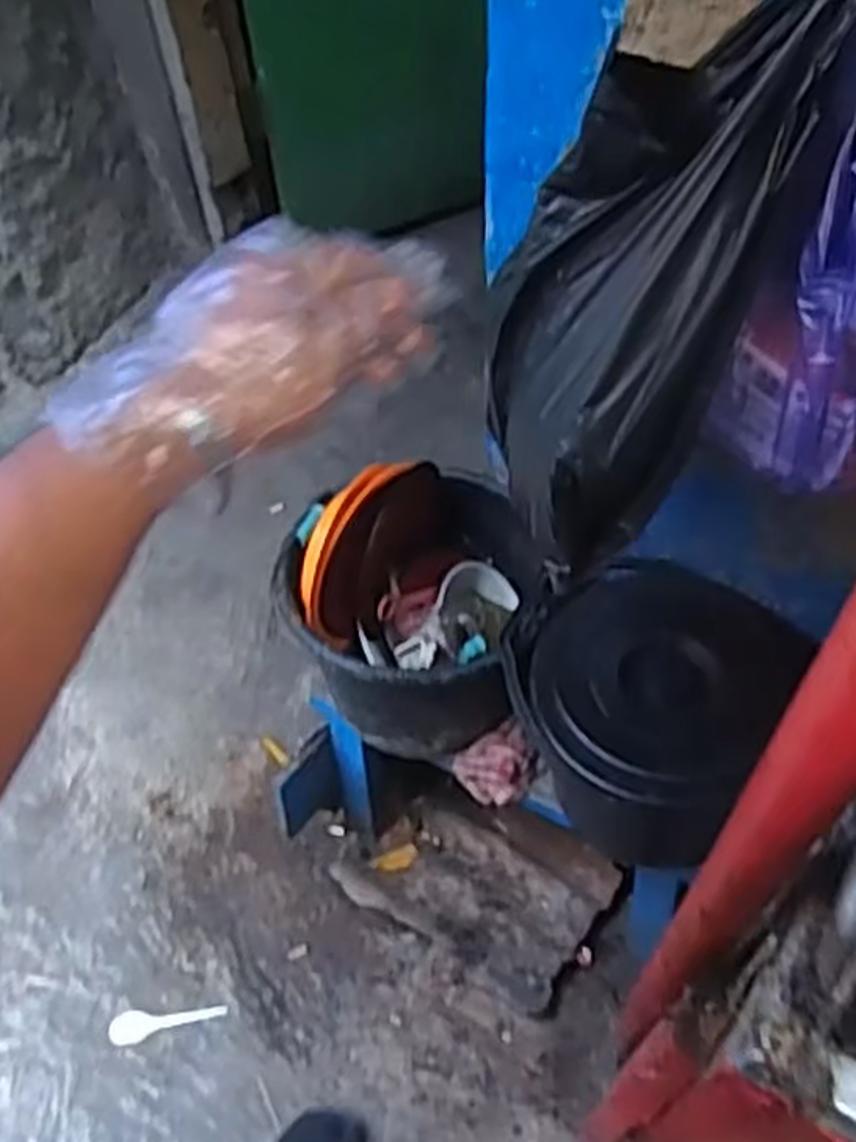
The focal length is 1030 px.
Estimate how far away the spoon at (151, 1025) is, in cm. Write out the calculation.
Edges: (110, 1043), (226, 1005)
Physical span parallel to the image plane: about 16.2 cm
Span in the image = sqrt((226 - 110)^2 + (1043 - 1005)^2) = 122 px
Distance from the camera = focal length * physical span / span in the image = 1030 * 16.2 / 122 = 136.8 cm
